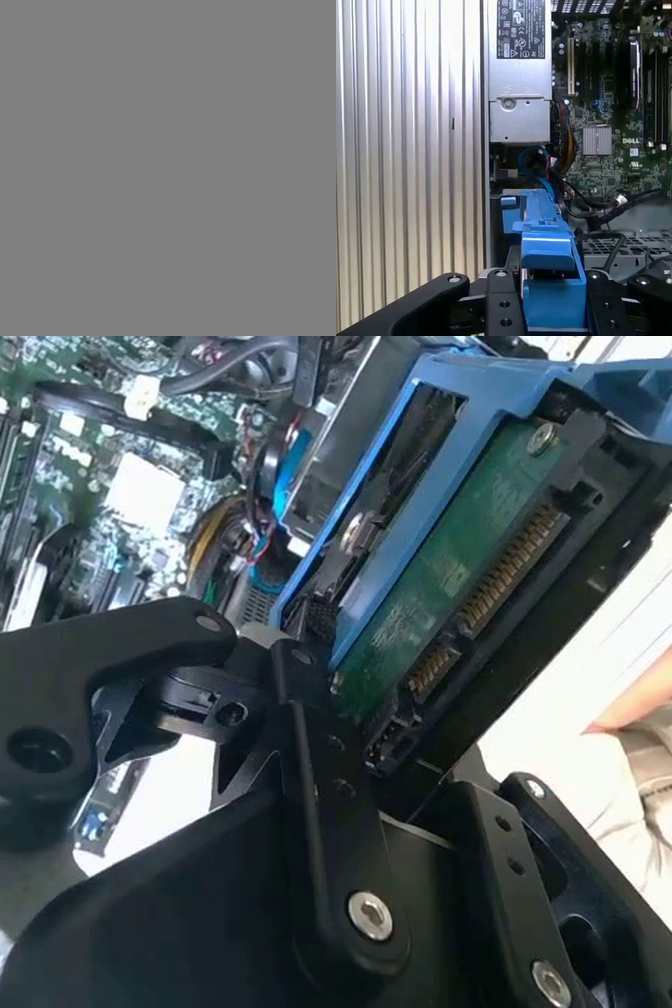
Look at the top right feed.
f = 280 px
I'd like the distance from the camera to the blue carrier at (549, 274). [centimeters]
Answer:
About 10.7 centimeters
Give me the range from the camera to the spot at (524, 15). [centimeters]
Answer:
About 28.4 centimeters
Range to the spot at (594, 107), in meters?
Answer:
About 0.422 meters
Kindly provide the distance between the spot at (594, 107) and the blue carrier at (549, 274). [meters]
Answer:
About 0.363 meters
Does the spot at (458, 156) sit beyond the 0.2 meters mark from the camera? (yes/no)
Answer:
Yes
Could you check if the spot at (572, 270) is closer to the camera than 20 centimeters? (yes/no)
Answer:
Yes
